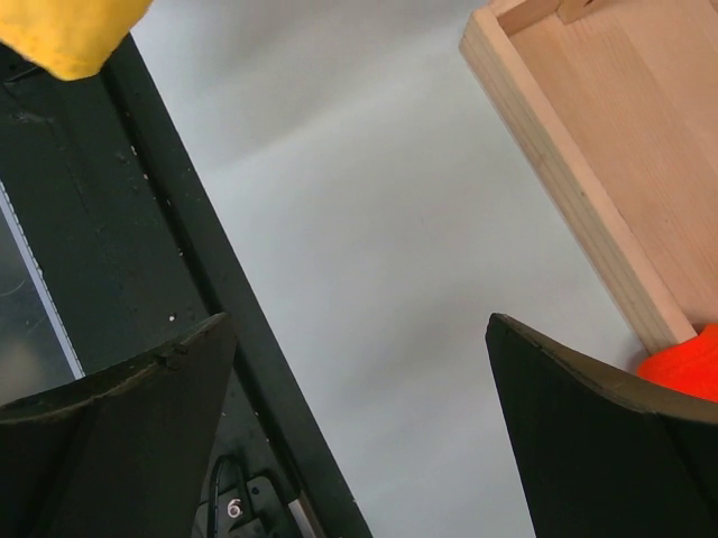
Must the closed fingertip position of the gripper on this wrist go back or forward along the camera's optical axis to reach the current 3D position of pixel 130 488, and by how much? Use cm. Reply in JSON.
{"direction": "back", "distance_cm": 6.6}

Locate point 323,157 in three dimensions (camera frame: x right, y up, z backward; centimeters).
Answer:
(-3.6, 10.3, -39.5)

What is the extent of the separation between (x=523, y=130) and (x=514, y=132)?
0.016 meters

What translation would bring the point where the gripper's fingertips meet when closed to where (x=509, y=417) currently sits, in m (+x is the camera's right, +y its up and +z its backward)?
(0.043, -0.025, 0.024)

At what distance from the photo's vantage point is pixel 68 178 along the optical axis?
39.2 centimetres

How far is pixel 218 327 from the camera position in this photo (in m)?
0.132

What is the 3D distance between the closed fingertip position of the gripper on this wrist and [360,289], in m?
0.235

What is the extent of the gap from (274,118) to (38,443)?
37.8cm

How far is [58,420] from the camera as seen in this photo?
6.5 centimetres

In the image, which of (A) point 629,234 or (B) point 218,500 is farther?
(B) point 218,500

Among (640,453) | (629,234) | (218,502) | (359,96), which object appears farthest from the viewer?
(359,96)

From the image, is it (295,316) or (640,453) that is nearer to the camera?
(640,453)

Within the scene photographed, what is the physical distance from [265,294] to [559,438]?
318 millimetres

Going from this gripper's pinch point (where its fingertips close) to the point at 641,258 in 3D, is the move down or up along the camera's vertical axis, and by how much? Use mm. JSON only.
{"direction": "up", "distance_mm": 27}

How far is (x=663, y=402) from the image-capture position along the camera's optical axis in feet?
0.241

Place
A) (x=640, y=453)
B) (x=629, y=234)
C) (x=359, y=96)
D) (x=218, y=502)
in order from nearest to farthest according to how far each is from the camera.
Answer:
1. (x=640, y=453)
2. (x=629, y=234)
3. (x=218, y=502)
4. (x=359, y=96)

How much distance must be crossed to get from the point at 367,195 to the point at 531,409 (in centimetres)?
30.1

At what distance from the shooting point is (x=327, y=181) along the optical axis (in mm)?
393

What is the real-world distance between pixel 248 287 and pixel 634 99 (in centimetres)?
38.7

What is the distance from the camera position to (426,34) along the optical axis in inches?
15.89

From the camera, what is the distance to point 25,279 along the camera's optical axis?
384 millimetres

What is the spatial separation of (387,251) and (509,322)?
259 millimetres

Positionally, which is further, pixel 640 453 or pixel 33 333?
pixel 33 333

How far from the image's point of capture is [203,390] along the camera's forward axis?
0.121m

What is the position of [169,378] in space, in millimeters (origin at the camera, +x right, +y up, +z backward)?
(-45, -24, -100)

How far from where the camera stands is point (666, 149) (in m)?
0.387

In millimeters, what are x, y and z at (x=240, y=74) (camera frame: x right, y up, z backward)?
(-114, 182, -403)
